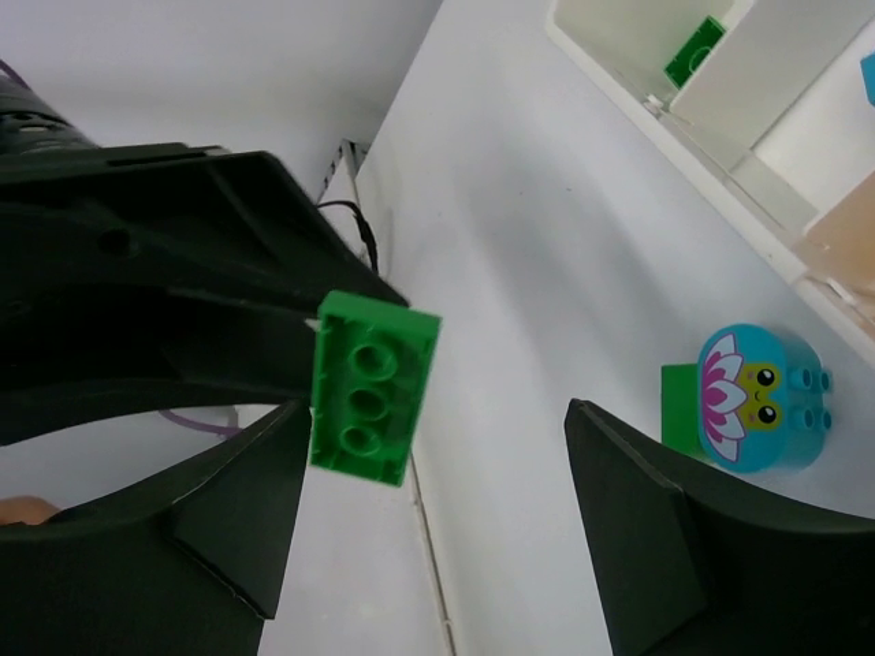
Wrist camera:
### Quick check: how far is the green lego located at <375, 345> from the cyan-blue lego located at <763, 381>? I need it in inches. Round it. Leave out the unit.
7

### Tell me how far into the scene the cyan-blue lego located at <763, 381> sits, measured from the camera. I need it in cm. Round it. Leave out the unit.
22

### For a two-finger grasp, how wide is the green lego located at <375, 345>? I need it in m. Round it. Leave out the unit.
0.03

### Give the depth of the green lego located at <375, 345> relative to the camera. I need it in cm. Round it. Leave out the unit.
14

